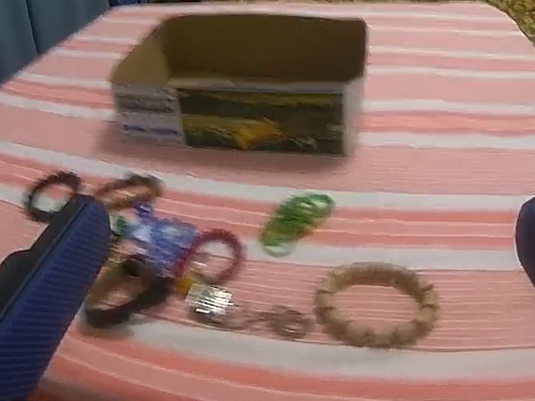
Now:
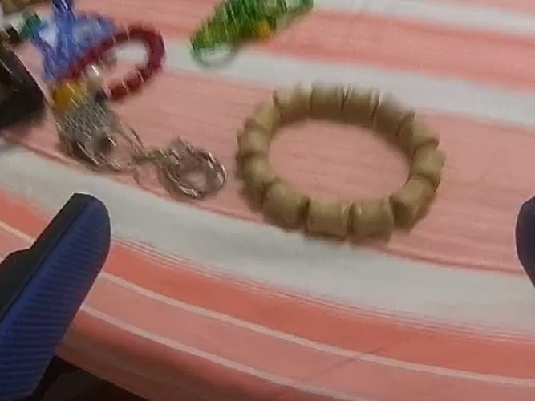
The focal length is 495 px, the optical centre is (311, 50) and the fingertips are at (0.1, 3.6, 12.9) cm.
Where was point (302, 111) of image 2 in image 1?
[349, 280]
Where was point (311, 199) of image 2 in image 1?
[371, 327]
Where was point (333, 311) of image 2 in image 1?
[395, 382]
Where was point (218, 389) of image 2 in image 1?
out of view
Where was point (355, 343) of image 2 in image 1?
[411, 396]
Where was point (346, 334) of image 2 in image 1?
[405, 393]
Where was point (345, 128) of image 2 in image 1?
[376, 287]
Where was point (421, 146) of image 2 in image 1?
[424, 290]
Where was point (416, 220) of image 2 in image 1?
[429, 331]
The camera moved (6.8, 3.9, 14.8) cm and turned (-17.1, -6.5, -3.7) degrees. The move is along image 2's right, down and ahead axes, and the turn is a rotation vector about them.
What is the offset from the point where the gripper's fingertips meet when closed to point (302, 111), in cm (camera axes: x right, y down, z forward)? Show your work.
Match in image 1: (349, 280)
Lens distortion: large, but it has little effect on this depth
Corrected for the turn = (349, 280) rotated by (17.1, 6.5, 3.7) degrees = (391, 123)
Shift in x = 391 − 302 = 89 px
Pixels from centre = 391 − 311 = 80 px
Depth = (focal length × move right − pixels from centre × move ahead) ÷ shift = (495 × 6.8 − 80 × 14.8) ÷ 89 = (3366 − 1184) ÷ 89 = 2182 ÷ 89 = 24.5 cm
Right of the camera = (x − centre x) × depth ÷ focal length = (302 − 311) × 24.5 ÷ 495 = -0.4 cm
Down from the camera = (y − centre y) × depth ÷ focal length = (111 − 50) × 24.5 ÷ 495 = 3.0 cm
Offset = (right, down, depth) − fingertips = (-0.4, 3.0, 24.5) − (0.1, 3.6, 12.9) = (-0.5, -0.6, 11.6) cm
Between the fingers? no
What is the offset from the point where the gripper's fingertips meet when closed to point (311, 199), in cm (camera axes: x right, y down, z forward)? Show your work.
Match in image 1: (371, 327)
Lens distortion: large, but it has little effect on this depth
Corrected for the turn = (371, 327) rotated by (17.1, 6.5, 3.7) degrees = (408, 164)
Shift in x = 408 − 311 = 97 px
Pixels from centre = 408 − 311 = 97 px
Depth = (focal length × move right − pixels from centre × move ahead) ÷ shift = (495 × 6.8 − 97 × 14.8) ÷ 97 = (3366 − 1435.6) ÷ 97 = 1930.4 ÷ 97 = 19.9 cm
Right of the camera ≈ 0.0 cm
Down from the camera ≈ 6.2 cm
Offset = (right, down, depth) − fingertips = (0.0, 6.2, 19.9) − (0.1, 3.6, 12.9) = (-0.1, 2.6, 7.0) cm
Between the fingers? no
